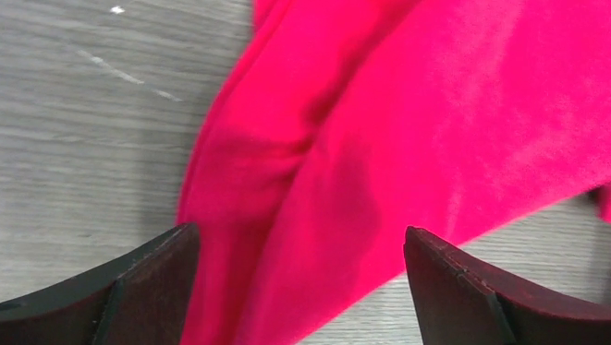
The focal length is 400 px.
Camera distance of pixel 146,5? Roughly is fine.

I'd estimate 15cm.

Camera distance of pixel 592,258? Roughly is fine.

I'd estimate 21cm.

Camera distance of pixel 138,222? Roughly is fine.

I'd estimate 15cm.

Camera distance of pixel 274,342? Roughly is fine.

I'd estimate 15cm.

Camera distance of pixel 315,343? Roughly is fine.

I'd estimate 17cm.

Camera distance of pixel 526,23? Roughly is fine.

I'd estimate 15cm.

